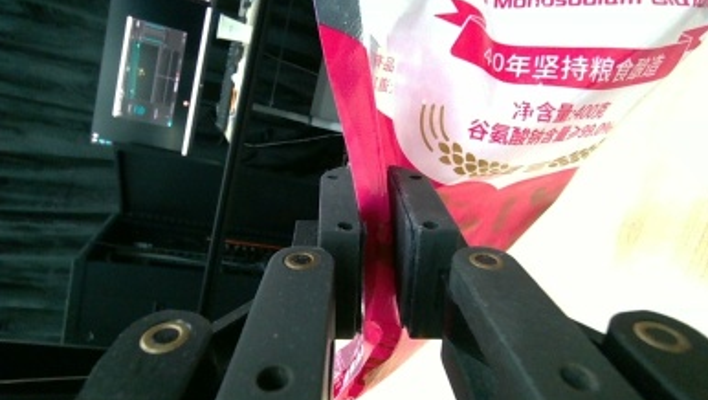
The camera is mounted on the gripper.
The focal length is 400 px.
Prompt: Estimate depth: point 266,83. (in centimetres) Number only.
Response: 195.5

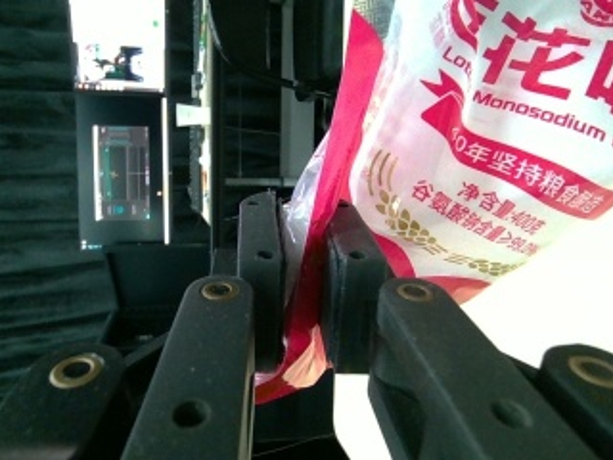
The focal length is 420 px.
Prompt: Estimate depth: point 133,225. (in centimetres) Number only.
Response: 166.2

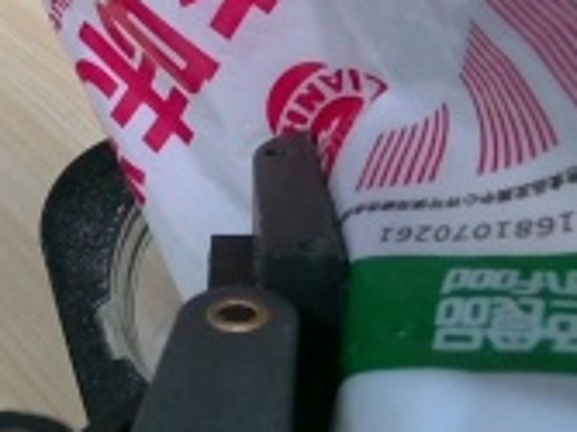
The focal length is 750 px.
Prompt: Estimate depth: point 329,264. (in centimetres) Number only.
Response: 8.0

